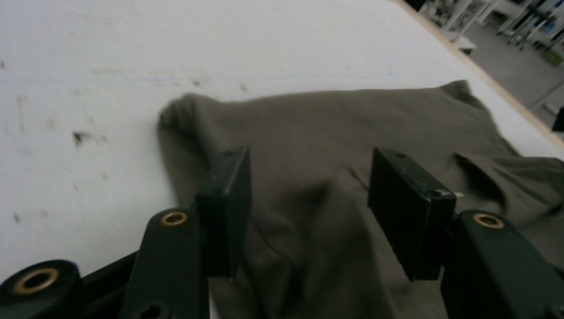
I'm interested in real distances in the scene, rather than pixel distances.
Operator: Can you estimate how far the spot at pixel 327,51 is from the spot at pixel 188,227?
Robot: 25.9 cm
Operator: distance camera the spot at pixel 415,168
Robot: 8.6 cm
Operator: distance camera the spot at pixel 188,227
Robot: 6.6 cm
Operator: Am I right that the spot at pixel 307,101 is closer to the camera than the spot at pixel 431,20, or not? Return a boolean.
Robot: true
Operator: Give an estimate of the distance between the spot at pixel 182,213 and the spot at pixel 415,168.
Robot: 6.7 cm
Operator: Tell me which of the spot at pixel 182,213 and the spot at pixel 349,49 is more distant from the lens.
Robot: the spot at pixel 349,49
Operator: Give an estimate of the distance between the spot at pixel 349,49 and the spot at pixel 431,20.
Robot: 253.5 cm
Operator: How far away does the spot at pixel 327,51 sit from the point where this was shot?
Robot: 28.4 cm
